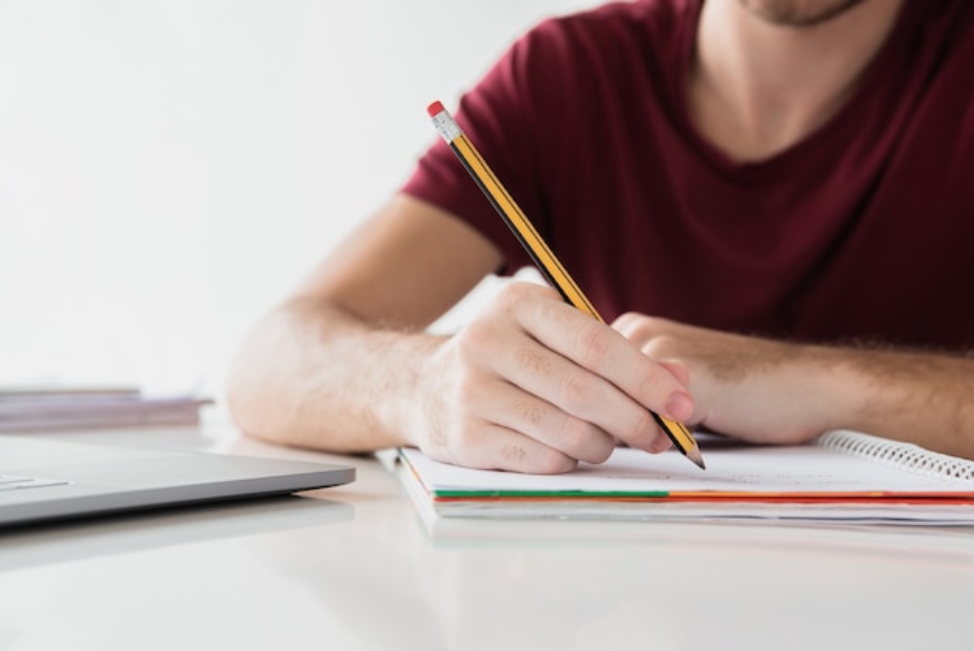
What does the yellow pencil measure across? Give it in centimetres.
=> about 0.7 centimeters
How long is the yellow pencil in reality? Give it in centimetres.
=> about 17.5 centimeters
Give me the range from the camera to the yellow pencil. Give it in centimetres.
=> about 62.6 centimeters
